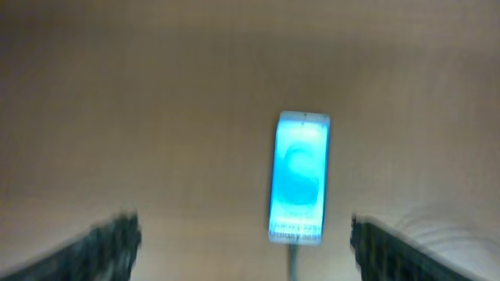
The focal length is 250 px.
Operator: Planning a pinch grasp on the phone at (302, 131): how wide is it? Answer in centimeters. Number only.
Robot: 7.3
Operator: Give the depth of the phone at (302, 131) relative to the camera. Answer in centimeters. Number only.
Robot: 35.1
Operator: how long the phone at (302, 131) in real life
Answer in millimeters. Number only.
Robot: 182
